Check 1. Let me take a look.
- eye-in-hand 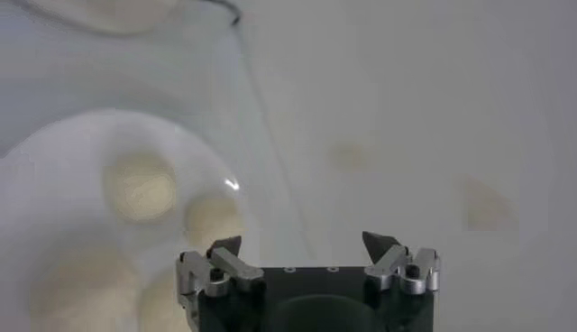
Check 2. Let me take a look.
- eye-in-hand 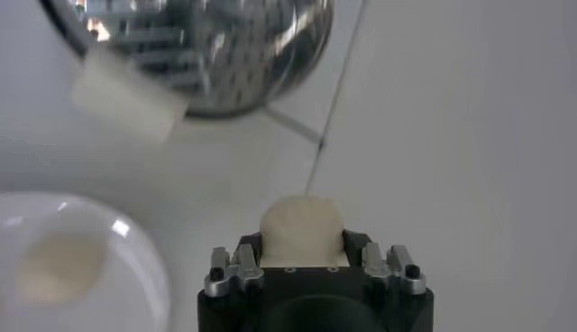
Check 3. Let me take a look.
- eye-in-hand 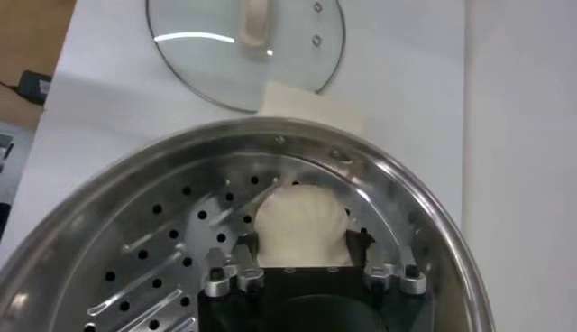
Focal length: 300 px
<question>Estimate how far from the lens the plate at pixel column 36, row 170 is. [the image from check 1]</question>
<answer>0.260 m.</answer>
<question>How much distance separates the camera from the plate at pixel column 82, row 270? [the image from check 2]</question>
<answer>0.379 m.</answer>
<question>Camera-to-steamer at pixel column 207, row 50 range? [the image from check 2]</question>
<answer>0.344 m.</answer>
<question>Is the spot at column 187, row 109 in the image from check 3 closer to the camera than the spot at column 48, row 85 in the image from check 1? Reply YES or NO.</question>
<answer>NO.</answer>
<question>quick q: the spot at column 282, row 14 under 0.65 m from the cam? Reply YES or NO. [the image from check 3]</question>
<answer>YES.</answer>
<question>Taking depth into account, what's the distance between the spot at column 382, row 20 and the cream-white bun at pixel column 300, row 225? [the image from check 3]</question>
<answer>0.417 m.</answer>
